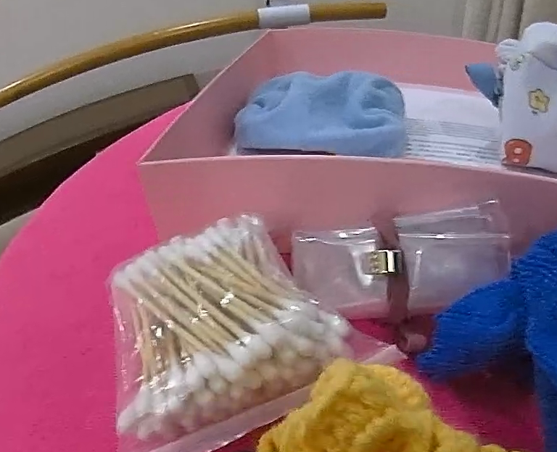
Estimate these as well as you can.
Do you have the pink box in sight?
yes
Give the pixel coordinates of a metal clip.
x=382, y=261
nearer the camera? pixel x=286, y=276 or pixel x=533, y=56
pixel x=286, y=276
